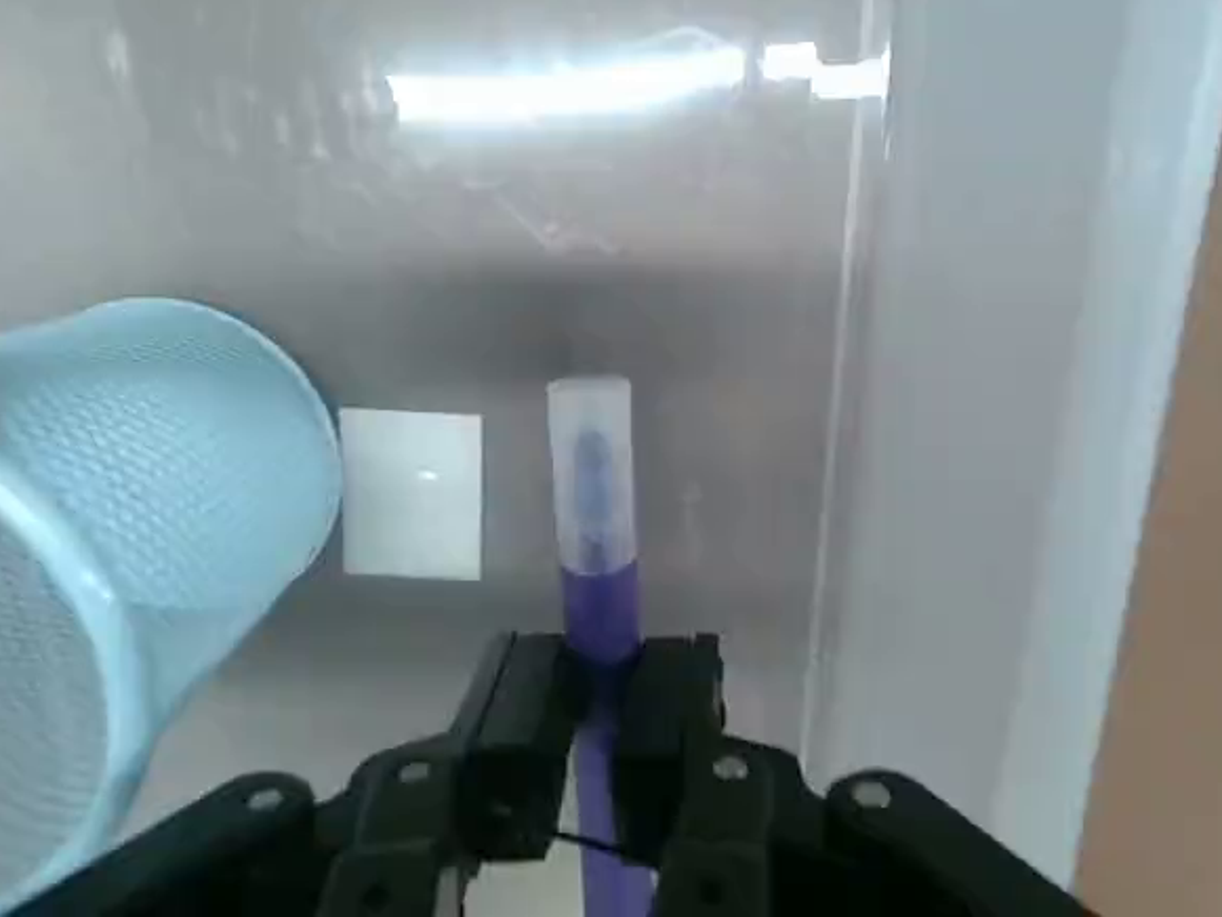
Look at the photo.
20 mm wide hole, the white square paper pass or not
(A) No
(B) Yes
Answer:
(A)
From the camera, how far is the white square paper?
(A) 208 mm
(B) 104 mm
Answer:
(A)
